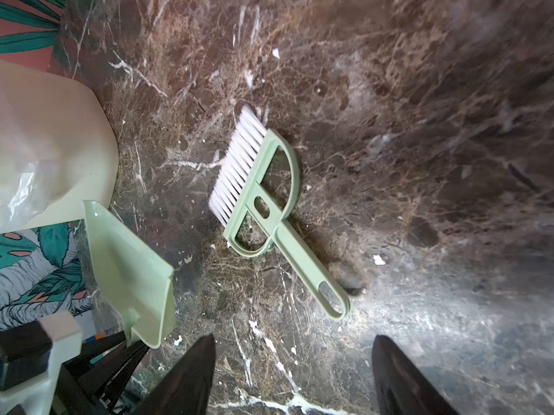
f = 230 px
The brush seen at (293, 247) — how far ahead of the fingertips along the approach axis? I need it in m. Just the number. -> 0.092
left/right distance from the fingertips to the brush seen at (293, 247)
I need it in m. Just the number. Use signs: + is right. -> +0.003
